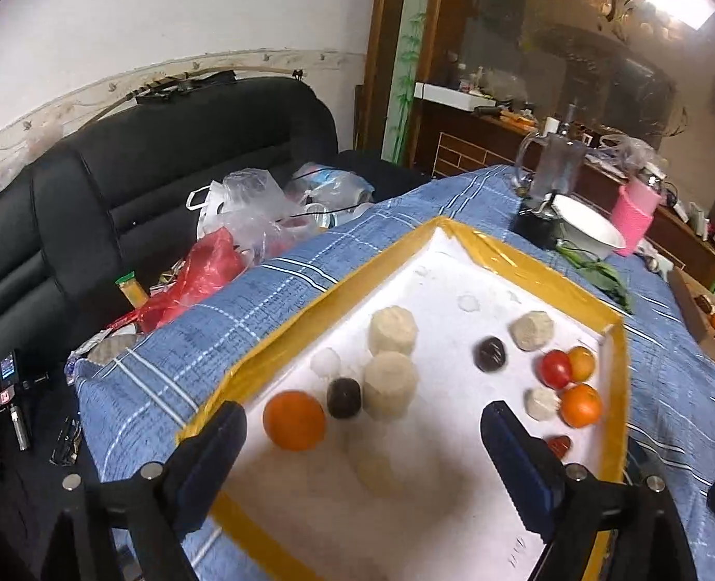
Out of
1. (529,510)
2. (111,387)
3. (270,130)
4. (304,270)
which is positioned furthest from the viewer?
(270,130)

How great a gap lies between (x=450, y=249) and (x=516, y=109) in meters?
1.019

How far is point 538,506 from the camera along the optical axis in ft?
0.186

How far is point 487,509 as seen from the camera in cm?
14.5

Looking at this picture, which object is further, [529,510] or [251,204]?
[251,204]

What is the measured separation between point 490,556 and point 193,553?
165 mm

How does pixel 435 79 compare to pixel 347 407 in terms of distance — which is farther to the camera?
pixel 435 79

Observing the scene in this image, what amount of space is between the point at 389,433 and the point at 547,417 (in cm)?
12.0

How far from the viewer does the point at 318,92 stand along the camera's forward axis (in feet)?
4.005

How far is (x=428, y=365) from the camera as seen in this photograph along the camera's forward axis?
8.87 inches

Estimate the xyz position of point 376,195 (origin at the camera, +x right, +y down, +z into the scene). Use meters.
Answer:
(0.059, -0.295, 0.958)

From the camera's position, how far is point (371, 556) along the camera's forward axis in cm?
12.3

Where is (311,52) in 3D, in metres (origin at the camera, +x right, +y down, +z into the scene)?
(-0.199, -1.031, 1.085)

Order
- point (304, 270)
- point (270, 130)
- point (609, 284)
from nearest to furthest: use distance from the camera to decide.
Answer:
point (304, 270)
point (609, 284)
point (270, 130)

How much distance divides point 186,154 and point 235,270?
0.454m

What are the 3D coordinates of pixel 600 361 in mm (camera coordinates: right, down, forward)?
(238, 64, 241)

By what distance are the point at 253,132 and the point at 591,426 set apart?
1.045 m

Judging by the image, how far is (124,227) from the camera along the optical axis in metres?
0.637

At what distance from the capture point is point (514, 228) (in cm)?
39.4

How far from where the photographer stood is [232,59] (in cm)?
86.2

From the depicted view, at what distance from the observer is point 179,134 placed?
700mm

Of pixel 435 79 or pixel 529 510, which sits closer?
pixel 529 510

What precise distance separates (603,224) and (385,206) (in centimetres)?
37.2
